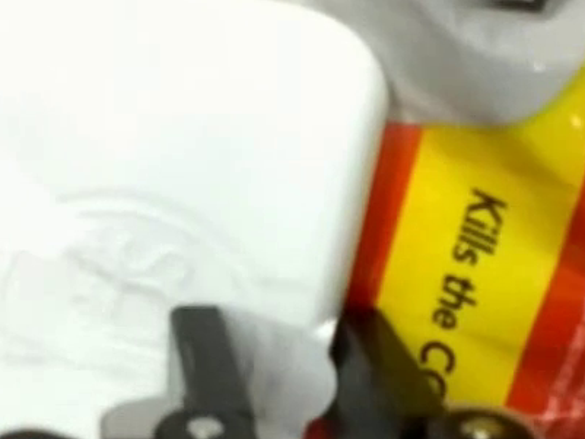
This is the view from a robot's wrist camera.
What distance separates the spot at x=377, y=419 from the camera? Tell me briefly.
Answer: About 0.150 m from the camera.
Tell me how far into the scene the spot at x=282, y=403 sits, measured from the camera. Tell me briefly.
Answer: Depth: 0.174 m.
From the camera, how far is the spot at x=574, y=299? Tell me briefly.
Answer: That's 0.169 m.
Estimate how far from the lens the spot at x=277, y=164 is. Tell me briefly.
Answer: Roughly 0.164 m from the viewpoint.
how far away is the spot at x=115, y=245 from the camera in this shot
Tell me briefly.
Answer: Its depth is about 0.170 m.
